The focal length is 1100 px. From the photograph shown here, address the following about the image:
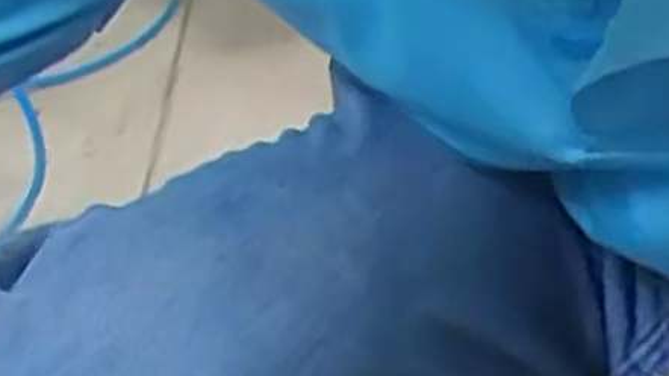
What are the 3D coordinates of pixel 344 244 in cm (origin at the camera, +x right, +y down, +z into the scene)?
(0.3, 1.7, 33.6)

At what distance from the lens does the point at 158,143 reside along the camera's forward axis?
113.8 cm

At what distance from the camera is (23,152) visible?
1.019 meters

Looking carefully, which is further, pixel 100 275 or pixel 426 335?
pixel 426 335

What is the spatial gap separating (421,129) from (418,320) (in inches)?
3.38

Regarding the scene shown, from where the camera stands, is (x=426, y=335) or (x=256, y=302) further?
(x=426, y=335)

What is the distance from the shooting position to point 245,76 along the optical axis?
1.232m

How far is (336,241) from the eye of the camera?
335 millimetres

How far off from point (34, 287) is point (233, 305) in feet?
0.207

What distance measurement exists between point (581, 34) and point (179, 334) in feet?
0.442

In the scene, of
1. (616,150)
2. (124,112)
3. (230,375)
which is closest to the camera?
(230,375)

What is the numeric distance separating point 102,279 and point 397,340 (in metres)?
0.093

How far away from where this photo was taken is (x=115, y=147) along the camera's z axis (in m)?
1.113

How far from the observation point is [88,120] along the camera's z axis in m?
1.098

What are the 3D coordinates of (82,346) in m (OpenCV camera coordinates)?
(-0.069, 0.043, 0.301)

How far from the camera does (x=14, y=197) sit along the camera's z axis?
1.022m

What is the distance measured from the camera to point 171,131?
115.7 centimetres

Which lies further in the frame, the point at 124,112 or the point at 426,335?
the point at 124,112

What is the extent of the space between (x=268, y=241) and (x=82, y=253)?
54mm

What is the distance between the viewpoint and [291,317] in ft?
1.015

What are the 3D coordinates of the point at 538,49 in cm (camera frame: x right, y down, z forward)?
(5.8, -3.9, 31.3)

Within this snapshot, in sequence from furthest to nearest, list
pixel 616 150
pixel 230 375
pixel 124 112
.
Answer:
pixel 124 112 > pixel 616 150 > pixel 230 375

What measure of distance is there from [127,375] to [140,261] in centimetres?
3.1
